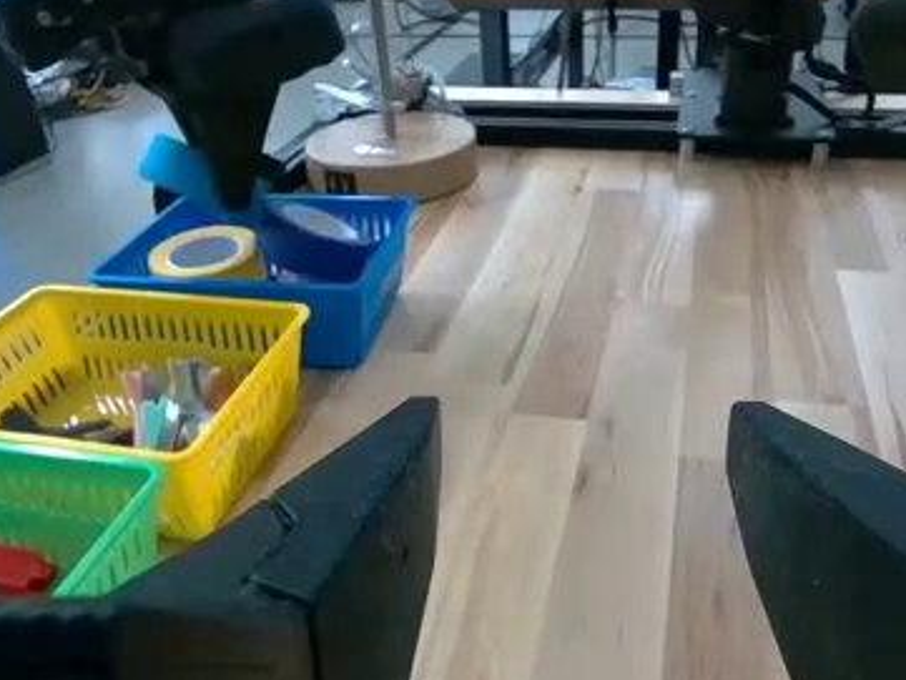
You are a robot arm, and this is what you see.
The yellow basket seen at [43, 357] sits 39 cm from the gripper's fingertips.
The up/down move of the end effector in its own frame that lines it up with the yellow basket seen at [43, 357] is 11 cm down.
